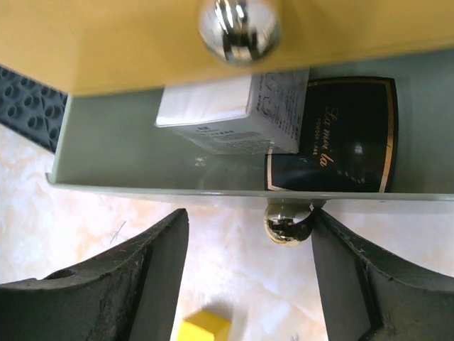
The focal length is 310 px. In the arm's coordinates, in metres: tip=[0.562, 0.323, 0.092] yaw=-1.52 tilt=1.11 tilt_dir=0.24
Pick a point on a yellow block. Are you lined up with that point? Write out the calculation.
Yellow block: pixel (203, 327)
Where the gripper would land, going straight down: (283, 220)
Gap right in the picture ≈ -0.048 m
Gap up in the picture ≈ -0.067 m
Picture right, in the arm's axes = (cos(yaw), sin(yaw)) = (cos(-1.52), sin(-1.52)) = (0.051, -0.999)
Picture up, in the arm's axes = (-sin(yaw), cos(yaw)) = (0.999, 0.051)
Move = gap right × picture right + gap up × picture up = -0.048 × (0.051, -0.999) + (-0.067) × (0.999, 0.051) = (-0.069, 0.045) m
New position = tip + move = (0.562, 0.323) + (-0.069, 0.045) = (0.493, 0.368) m
Distance to move = √((-0.069)² + 0.045²) = 0.082 m
Lined up (within 0.02 m)? 0.082 ≥ 0.02, so no
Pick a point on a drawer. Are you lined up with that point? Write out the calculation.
Drawer: pixel (110, 46)
Where the gripper would land, going straight down: (283, 220)
Gap right in the picture ≈ -0.024 m
Gap up in the picture ≈ 0.052 m
Picture right, in the arm's axes = (cos(yaw), sin(yaw)) = (cos(-1.52), sin(-1.52)) = (0.051, -0.999)
Picture up, in the arm's axes = (-sin(yaw), cos(yaw)) = (0.999, 0.051)
Move = gap right × picture right + gap up × picture up = -0.024 × (0.051, -0.999) + 0.052 × (0.999, 0.051) = (0.051, 0.027) m
New position = tip + move = (0.562, 0.323) + (0.051, 0.027) = (0.613, 0.350) m
Distance to move = √(0.051² + 0.027²) = 0.058 m
Lined up (within 0.02 m)? 0.058 ≥ 0.02, so no
